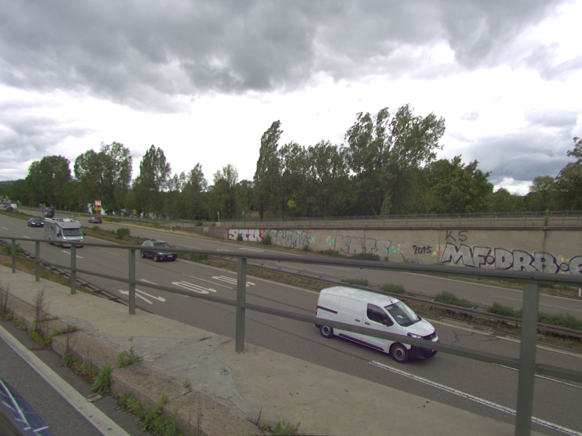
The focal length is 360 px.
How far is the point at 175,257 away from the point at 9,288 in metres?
28.5

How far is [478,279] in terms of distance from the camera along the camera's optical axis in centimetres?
2921

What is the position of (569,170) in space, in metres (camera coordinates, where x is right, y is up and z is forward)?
(26.45, 4.40, 33.86)

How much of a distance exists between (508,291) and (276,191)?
117ft

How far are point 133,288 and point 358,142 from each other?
126 ft

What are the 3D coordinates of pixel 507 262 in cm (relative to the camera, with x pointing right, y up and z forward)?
(1776, -354, 2929)

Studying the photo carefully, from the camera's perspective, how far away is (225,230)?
55426 millimetres

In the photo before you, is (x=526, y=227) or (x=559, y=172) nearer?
(x=526, y=227)

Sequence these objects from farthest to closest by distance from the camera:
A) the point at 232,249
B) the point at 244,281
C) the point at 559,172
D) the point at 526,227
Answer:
1. the point at 232,249
2. the point at 559,172
3. the point at 526,227
4. the point at 244,281

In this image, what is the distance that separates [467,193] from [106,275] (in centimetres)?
3685

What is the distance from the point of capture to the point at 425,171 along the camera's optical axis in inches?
2083

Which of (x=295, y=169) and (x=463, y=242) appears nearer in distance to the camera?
(x=463, y=242)

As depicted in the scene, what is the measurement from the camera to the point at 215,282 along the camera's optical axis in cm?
2507

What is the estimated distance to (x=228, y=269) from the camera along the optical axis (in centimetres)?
3034

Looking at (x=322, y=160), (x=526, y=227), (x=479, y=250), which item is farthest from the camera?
(x=322, y=160)

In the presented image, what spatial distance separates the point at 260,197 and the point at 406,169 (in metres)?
26.0

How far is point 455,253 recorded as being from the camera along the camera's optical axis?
3210 cm

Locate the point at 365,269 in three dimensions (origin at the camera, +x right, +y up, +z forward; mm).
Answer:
(6839, -4604, 33322)

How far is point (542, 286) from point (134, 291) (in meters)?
29.0

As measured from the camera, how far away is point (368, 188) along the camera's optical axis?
58469 millimetres

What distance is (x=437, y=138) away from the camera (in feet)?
170

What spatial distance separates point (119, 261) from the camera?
105 ft

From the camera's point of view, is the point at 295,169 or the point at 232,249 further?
the point at 295,169
